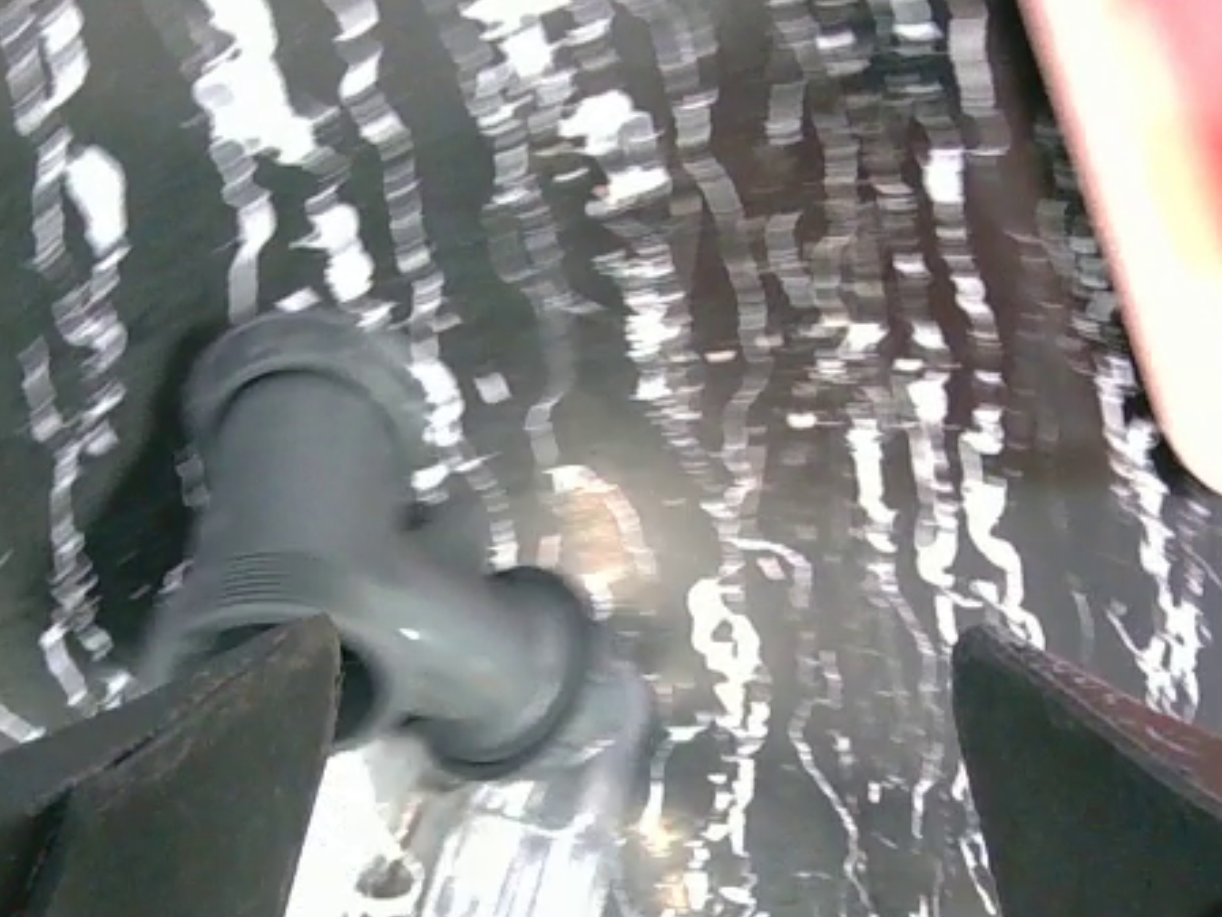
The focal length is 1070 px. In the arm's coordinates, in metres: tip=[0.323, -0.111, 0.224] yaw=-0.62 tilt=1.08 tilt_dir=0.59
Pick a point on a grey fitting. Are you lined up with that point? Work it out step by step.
Grey fitting: at (338, 529)
Where the gripper would land if it went straight down: (375, 632)
Gap right in the image ≈ -0.005 m
Gap up in the image ≈ 0.025 m
Image right, in the arm's axes = (cos(yaw), sin(yaw)) = (cos(-0.62), sin(-0.62)) = (0.814, -0.581)
Image up, in the arm's axes = (-sin(yaw), cos(yaw)) = (0.581, 0.814)
Move = gap right × image right + gap up × image up = -0.005 × (0.814, -0.581) + 0.025 × (0.581, 0.814) = (0.010, 0.023) m
Goal = tip + move = (0.323, -0.111) + (0.010, 0.023) = (0.333, -0.088) m
Length of the move = √(0.010² + 0.023²) = 0.025 m
Lined up (within 0.02 m)? 0.025 ≥ 0.02, so no
